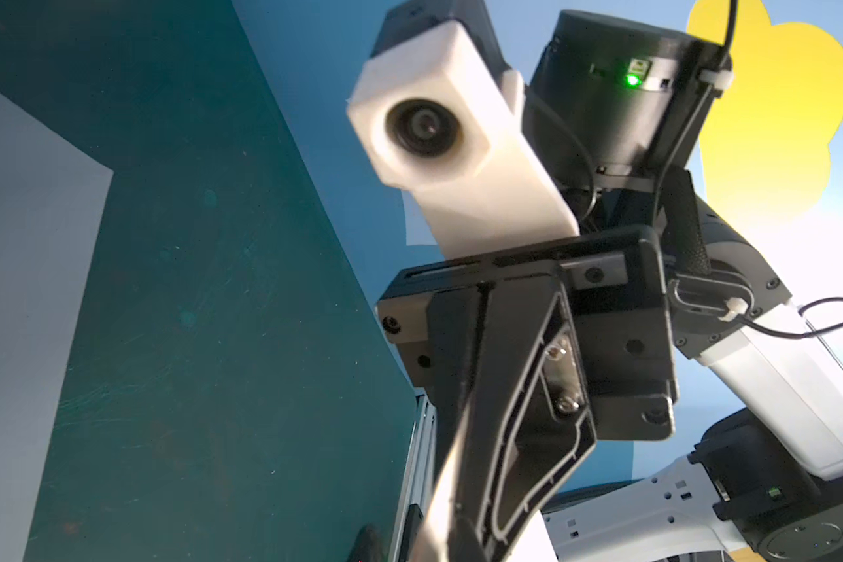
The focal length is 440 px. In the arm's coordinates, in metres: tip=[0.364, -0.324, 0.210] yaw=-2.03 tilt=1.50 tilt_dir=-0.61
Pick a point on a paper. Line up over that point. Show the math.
Paper: at (431, 559)
Where the gripper would land: below the image
Error right in the image ≈ 0.007 m
Error up in the image ≈ -0.005 m, ignoring height (the point only appears above the landing spot because of the viewpoint)
Image right, in the arm's axes = (cos(yaw), sin(yaw)) = (cos(-2.03), sin(-2.03)) = (-0.443, -0.896)
Image up, in the arm's axes = (-sin(yaw), cos(yaw)) = (0.896, -0.443)
Move = error right × image right + error up × image up = 0.007 × (-0.443, -0.896) + (-0.005) × (0.896, -0.443) = (-0.008, -0.004) m
Target = tip + move = (0.364, -0.324) + (-0.008, -0.004) = (0.356, -0.328) m
Length of the move = √((-0.008)² + (-0.004)²) = 0.009 m
Lined up before the move (within 0.02 m)? 0.009 < 0.02, so yes
